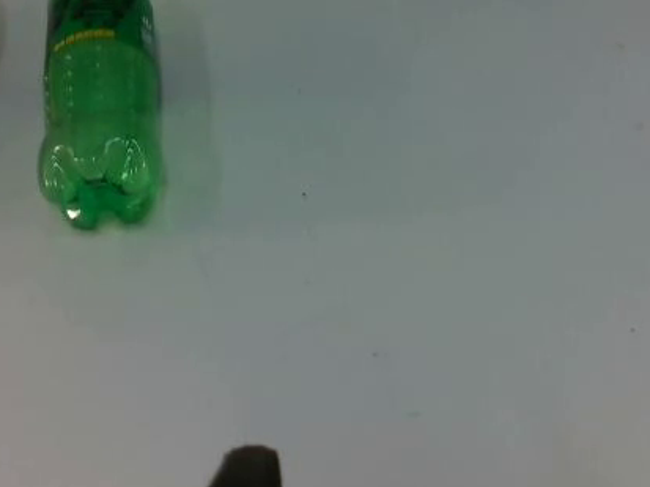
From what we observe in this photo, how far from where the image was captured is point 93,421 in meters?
0.440

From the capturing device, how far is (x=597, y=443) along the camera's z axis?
0.423m

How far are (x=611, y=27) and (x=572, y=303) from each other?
22.6 centimetres

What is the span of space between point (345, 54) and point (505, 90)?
0.104m

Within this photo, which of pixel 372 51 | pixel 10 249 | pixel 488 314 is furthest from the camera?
pixel 372 51

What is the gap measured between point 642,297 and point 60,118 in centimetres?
31.1

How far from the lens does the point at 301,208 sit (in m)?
0.522

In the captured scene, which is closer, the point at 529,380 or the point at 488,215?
the point at 529,380

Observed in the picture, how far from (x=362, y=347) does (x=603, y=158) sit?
0.185 m

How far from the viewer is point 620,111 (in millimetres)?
562

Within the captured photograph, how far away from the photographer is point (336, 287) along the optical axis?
485 mm

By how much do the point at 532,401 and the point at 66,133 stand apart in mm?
269

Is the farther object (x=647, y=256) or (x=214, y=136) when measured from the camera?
(x=214, y=136)

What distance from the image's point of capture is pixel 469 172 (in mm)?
535

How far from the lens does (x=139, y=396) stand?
44.8 cm

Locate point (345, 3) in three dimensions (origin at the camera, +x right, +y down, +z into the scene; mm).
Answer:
(14, -159, 640)

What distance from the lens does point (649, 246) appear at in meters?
0.495

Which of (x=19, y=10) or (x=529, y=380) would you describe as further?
(x=19, y=10)

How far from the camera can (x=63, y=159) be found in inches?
19.21

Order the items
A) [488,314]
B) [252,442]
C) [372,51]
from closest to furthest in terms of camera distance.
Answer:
[252,442]
[488,314]
[372,51]

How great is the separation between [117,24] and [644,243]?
12.24 inches

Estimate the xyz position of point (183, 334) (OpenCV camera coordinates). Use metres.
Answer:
(-0.069, 0.045, 0.470)

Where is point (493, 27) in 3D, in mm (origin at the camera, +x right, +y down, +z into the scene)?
(108, -139, 618)
